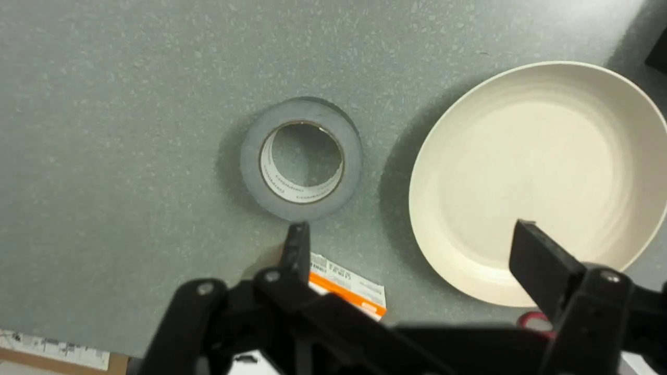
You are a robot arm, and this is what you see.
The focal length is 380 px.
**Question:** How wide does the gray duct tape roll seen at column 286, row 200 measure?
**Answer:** 11.9 cm

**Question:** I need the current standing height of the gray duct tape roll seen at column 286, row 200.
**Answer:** 5.4 cm

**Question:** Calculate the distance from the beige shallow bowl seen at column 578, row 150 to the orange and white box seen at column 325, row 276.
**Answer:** 29.2 cm

